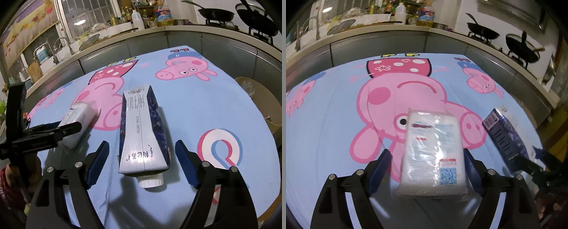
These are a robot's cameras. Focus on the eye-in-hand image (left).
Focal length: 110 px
Width across the milk carton located at (141, 134), please. Reply in plain English.
=> The physical width of the milk carton located at (141, 134) comes out to 4.8cm.
